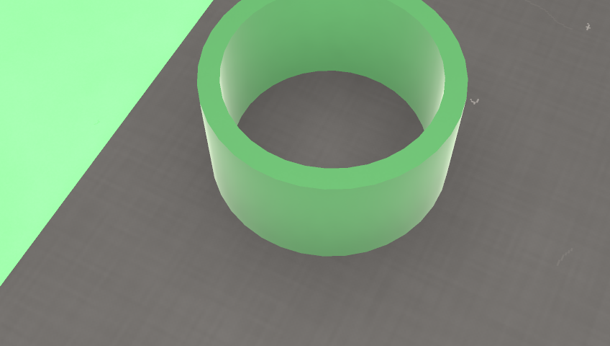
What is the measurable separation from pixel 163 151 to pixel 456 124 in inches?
4.59

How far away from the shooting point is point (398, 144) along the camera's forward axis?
33.0cm

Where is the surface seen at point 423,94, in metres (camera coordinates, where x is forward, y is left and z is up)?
(0.322, -0.045, 0.030)

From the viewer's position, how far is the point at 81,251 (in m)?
0.308

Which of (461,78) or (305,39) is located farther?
(305,39)

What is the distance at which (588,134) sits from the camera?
332 mm

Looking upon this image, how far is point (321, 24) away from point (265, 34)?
0.076 ft

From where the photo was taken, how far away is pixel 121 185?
32.1 cm

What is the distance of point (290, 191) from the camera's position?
0.270 meters

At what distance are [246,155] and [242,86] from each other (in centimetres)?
6.1

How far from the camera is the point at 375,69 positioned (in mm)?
340

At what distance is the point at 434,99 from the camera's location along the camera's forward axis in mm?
309

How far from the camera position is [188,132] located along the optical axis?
33.4 cm

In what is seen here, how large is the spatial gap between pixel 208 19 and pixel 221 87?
0.268ft

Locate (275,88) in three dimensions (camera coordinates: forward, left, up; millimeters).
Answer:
(344, 12, 34)

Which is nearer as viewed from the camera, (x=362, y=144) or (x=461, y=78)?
(x=461, y=78)

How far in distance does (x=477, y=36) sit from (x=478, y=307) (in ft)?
0.398

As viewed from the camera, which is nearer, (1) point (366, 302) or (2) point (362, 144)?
(1) point (366, 302)

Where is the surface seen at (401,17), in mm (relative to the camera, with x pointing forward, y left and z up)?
(306, -35, 56)

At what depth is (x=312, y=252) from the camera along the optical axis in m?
0.304

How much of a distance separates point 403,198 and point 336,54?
8.2cm
